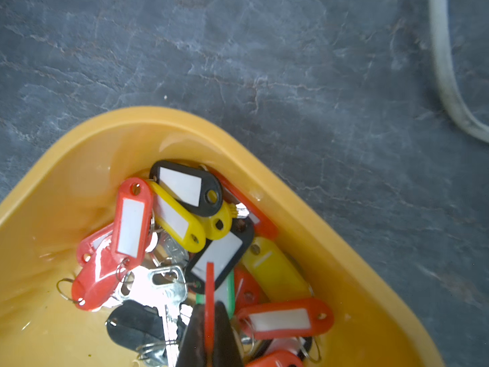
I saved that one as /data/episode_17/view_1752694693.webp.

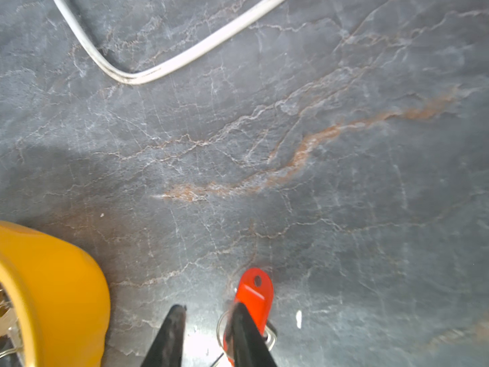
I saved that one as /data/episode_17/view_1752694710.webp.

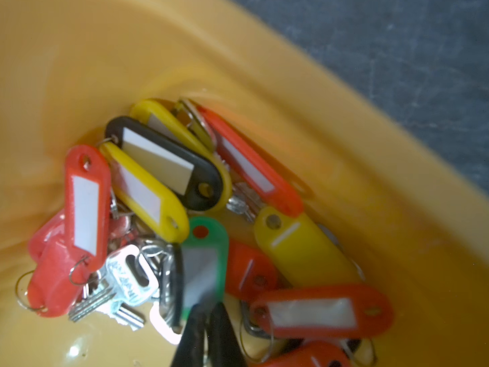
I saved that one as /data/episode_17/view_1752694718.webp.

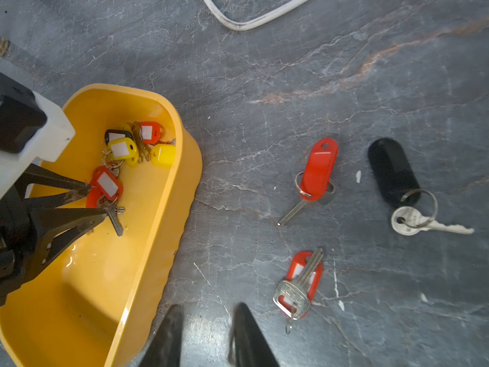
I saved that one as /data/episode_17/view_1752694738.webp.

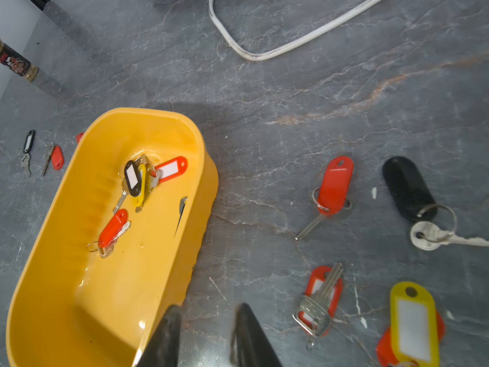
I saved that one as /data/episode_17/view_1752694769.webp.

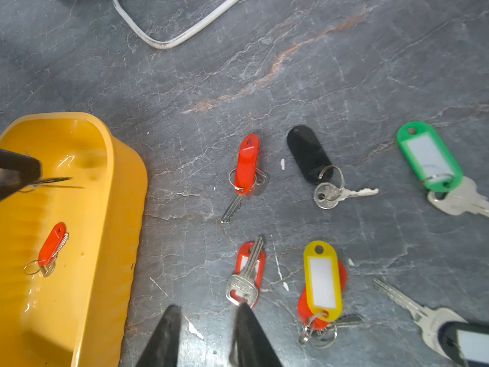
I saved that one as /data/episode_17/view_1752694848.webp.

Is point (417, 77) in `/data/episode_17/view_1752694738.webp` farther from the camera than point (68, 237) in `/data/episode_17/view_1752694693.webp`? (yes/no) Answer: Yes.
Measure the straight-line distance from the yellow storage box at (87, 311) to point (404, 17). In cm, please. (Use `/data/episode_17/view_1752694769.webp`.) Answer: Around 43.0 centimetres.
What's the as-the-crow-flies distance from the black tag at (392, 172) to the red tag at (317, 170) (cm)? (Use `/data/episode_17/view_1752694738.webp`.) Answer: Around 4.9 centimetres.
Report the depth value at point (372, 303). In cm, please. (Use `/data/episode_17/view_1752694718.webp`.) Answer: Around 8.2 centimetres.
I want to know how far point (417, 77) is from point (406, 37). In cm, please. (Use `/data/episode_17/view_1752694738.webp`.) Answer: Around 3.3 centimetres.
